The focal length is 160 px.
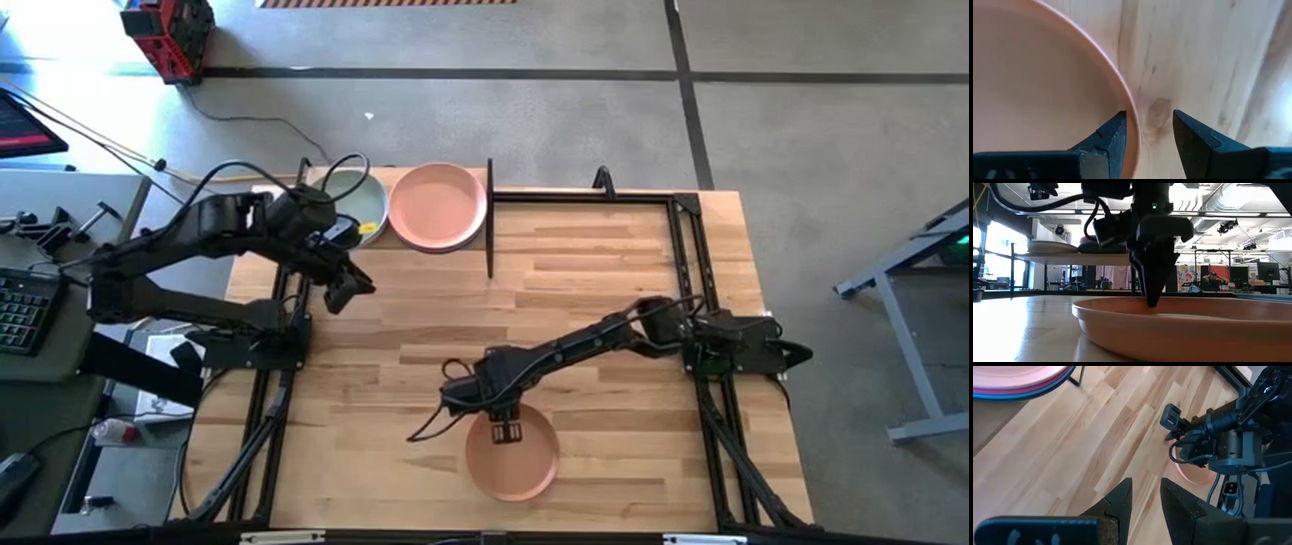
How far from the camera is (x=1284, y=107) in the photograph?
12.3 centimetres

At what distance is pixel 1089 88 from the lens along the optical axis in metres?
0.111

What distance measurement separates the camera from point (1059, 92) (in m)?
0.112

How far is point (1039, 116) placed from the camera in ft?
0.388

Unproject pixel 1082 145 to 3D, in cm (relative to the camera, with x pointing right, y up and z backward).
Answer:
(-2.0, -2.1, -6.1)

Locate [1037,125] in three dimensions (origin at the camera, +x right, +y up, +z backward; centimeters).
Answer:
(-7.4, -2.7, -12.1)

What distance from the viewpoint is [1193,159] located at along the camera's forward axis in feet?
0.250

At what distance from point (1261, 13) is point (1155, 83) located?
0.080 meters

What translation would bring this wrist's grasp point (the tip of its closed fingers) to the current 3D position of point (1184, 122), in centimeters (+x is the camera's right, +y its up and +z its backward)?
(1.5, 0.1, 2.4)

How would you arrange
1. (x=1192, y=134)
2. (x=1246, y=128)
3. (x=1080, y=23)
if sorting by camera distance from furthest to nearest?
(x=1246, y=128), (x=1080, y=23), (x=1192, y=134)

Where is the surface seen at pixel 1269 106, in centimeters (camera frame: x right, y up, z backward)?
(10.3, -1.3, -12.2)

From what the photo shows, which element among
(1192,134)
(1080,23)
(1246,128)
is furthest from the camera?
(1246,128)

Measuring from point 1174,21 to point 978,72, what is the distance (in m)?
0.132

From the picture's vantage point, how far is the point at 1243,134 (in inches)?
5.12

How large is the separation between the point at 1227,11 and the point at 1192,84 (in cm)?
5.0

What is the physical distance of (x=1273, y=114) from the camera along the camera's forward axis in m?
0.125

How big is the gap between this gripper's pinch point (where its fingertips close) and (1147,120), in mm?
15

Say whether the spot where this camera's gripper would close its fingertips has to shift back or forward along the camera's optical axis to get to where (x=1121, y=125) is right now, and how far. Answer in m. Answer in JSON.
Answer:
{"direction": "back", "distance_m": 0.028}

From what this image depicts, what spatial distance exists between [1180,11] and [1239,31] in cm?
4.1

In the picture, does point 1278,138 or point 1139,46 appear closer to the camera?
point 1139,46

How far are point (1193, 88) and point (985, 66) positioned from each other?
5.58 inches

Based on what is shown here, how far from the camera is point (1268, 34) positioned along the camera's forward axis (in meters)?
0.105

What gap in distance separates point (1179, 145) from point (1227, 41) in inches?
2.94

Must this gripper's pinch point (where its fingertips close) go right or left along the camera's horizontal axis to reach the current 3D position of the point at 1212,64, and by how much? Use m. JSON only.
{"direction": "right", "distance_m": 0.042}

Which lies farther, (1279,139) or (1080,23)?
(1279,139)

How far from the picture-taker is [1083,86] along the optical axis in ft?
0.364

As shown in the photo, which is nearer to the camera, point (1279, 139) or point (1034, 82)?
point (1034, 82)
